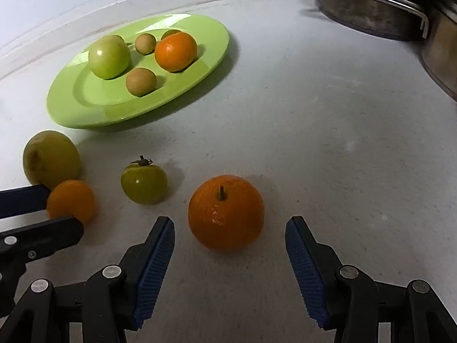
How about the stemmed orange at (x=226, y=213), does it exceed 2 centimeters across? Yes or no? Yes.
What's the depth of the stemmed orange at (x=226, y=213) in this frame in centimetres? Approximately 11.9 centimeters.
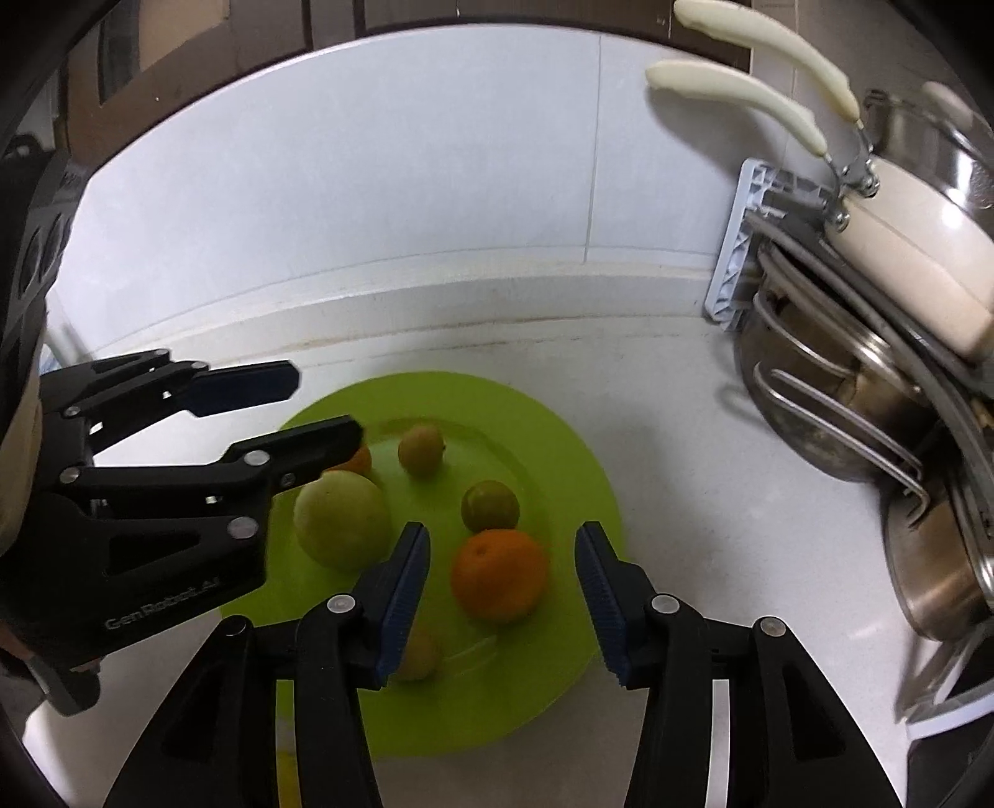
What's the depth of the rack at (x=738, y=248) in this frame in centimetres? Approximately 24.6 centimeters.
